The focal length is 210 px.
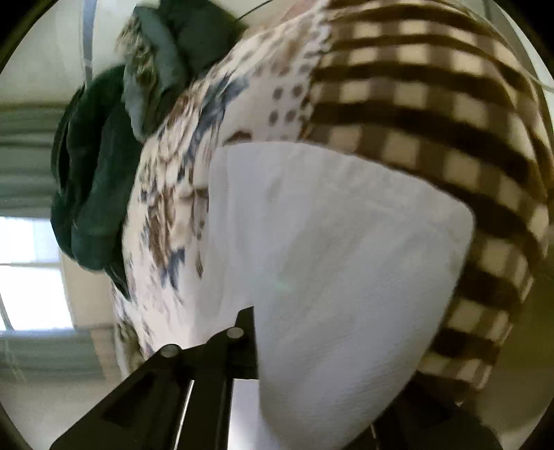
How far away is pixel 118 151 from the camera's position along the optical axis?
0.602 m

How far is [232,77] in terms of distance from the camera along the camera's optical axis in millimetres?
211

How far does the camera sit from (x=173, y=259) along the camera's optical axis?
0.994ft

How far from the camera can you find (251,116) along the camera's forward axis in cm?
16.9

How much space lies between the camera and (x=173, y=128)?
1.149ft

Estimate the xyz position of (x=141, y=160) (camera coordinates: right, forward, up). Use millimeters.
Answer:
(-477, 616, 264)

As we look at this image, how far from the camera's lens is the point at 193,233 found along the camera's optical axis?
250 millimetres

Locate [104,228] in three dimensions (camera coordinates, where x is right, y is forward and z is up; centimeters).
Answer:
(-71.5, 68.2, 2.4)

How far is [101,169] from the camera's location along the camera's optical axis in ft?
1.907

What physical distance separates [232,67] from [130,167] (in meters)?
0.672

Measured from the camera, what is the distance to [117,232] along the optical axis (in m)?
0.761

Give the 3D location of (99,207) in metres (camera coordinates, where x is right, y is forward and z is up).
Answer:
(-0.700, 0.628, 0.106)

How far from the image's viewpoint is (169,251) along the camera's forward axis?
12.56 inches
